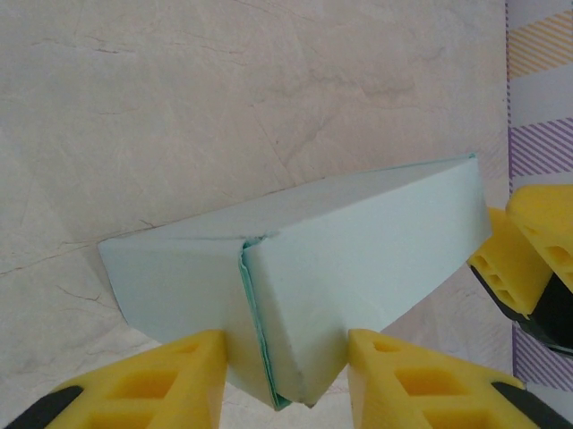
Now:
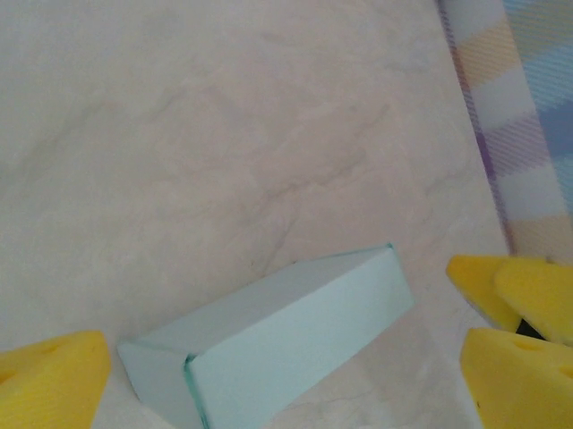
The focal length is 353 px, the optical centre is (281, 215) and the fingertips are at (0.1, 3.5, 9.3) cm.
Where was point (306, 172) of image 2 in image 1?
[354, 72]
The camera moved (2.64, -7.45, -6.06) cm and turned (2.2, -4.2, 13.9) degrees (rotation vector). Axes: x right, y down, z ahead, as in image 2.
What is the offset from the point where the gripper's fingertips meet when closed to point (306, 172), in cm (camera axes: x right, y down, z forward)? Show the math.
Same point in image 1: (354, 72)
Lens distortion: small
Without the rotation = (354, 72) rotated by (-2.2, 4.2, -13.9) degrees = (345, 69)
Shift in y = 69 - 172 = -103 px
Pixels from centre = 69 - 215 = -146 px
Depth = (focal length × move down - pixels from centre × move ahead) / shift = (353 × (-7.45) - (-146) × (-6.06)) / (-103) = (-2629.85 - 884.76) / (-103) = -3514.61 / (-103) = 34.1 cm
Right of the camera = (x - centre x) × depth / focal length = (306 - 281) × 34.1 / 353 = 2.4 cm
Down from the camera = (y - centre y) × depth / focal length = (172 - 215) × 34.1 / 353 = -4.2 cm
Offset = (right, down, depth) - fingertips = (2.4, -4.2, 34.1) - (0.1, 3.5, 9.3) = (2.3, -7.7, 24.8) cm
Is that point where the fingertips would close? no
